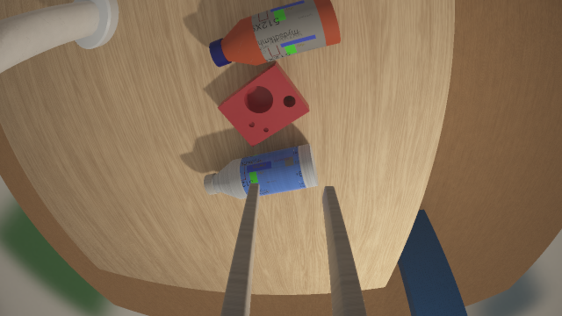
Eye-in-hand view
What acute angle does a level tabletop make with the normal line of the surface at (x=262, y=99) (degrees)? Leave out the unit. 90
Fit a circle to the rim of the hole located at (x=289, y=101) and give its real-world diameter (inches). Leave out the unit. 0.6
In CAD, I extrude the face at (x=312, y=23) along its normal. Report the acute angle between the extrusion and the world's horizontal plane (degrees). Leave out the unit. 86
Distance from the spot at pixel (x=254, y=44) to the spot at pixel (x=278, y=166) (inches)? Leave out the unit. 5.7
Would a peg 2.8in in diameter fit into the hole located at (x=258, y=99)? no
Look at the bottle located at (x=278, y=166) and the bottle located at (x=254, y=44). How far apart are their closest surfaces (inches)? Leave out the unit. 4.4
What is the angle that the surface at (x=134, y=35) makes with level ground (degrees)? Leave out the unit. 0
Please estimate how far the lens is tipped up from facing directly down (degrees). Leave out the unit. 34
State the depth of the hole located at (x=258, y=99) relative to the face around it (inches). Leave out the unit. 0.8
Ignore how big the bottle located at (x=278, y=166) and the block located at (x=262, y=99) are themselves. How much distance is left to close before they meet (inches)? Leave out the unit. 0.5
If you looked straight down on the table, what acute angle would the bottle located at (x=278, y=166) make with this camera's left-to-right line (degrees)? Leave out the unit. 16
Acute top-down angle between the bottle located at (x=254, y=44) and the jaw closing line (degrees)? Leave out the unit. 20
